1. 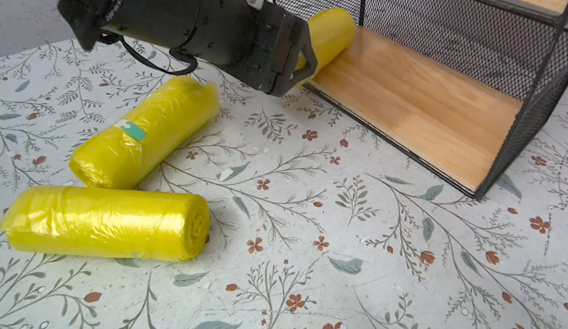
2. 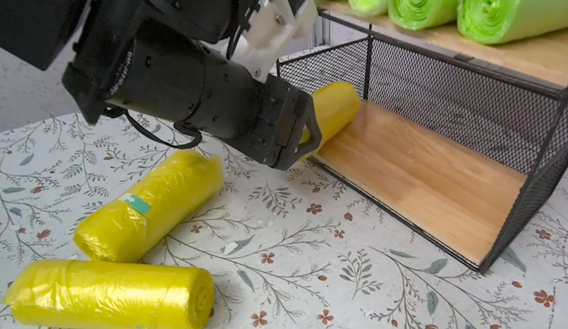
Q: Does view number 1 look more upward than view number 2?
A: no
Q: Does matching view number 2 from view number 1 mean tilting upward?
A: yes
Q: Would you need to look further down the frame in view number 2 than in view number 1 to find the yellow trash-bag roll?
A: yes
